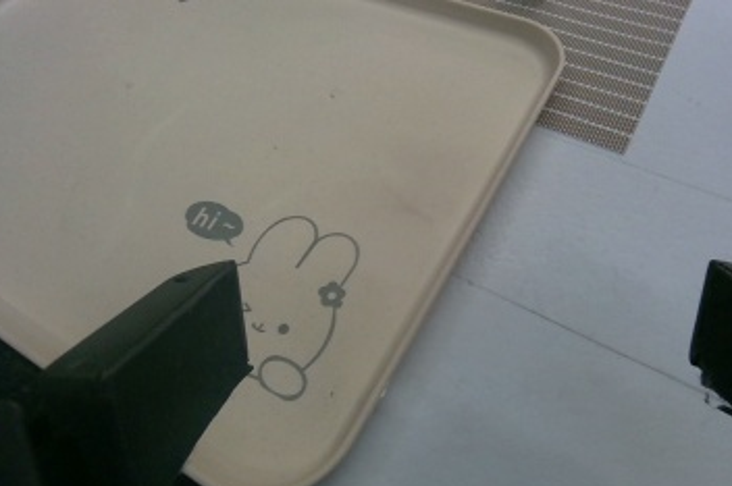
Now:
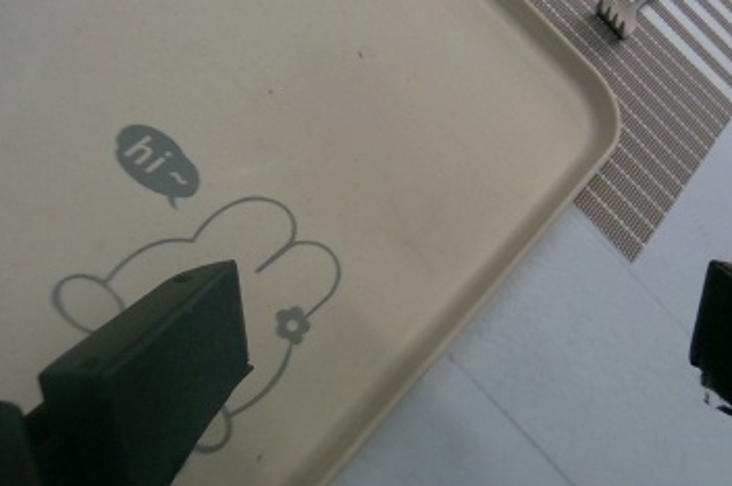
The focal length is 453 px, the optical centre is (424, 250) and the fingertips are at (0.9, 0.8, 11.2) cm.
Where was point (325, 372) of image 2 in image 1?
[365, 321]
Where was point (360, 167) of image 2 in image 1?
[353, 170]
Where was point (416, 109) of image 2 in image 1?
[386, 114]
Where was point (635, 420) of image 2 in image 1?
[672, 283]
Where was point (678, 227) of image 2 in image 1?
[665, 108]
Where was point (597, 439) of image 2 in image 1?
[636, 309]
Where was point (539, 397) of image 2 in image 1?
[563, 290]
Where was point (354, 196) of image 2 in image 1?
[354, 192]
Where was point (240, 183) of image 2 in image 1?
[270, 214]
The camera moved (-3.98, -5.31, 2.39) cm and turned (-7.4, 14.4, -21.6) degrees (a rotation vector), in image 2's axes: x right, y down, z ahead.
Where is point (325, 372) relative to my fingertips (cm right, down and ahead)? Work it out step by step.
Match in image 1: (365, 321)
Lens distortion: small
Corrected for the turn = (365, 321) rotated by (7.4, -14.4, 21.6) degrees = (233, 215)
Shift in y = 215 − 372 = -157 px
Pixels from centre = 215 − 250 = -35 px
Depth = (focal length × move down − pixels from centre × move ahead) / shift = (453 × (-5.31) − (-35) × 2.39) / (-157) = (-2405.43 − (-83.65)) / (-157) = -2321.78 / (-157) = 14.8 cm
Right of the camera = (x − centre x) × depth / focal length = (325 − 424) × 14.8 / 453 = -3.2 cm
Down from the camera = (y − centre y) × depth / focal length = (372 − 250) × 14.8 / 453 = 4.0 cm
Offset = (right, down, depth) − fingertips = (-3.2, 4.0, 14.8) − (0.9, 0.8, 11.2) = (-4.1, 3.2, 3.6) cm
Between the fingers? no
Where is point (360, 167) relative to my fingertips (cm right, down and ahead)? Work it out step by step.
Match in image 1: (353, 170)
Lens distortion: small
Corrected for the turn = (353, 170) rotated by (7.4, -14.4, 21.6) degrees = (278, 56)
Shift in y = 56 − 167 = -111 px
Pixels from centre = 56 − 250 = -194 px
Depth = (focal length × move down − pixels from centre × move ahead) / shift = (453 × (-5.31) − (-194) × 2.39) / (-111) = (-2405.43 − (-463.66)) / (-111) = -1941.77 / (-111) = 17.5 cm
Right of the camera = (x − centre x) × depth / focal length = (360 − 424) × 17.5 / 453 = -2.5 cm
Down from the camera = (y − centre y) × depth / focal length = (167 − 250) × 17.5 / 453 = -3.2 cm
Offset = (right, down, depth) − fingertips = (-2.5, -3.2, 17.5) − (0.9, 0.8, 11.2) = (-3.4, -4.0, 6.3) cm
Between the fingers? no
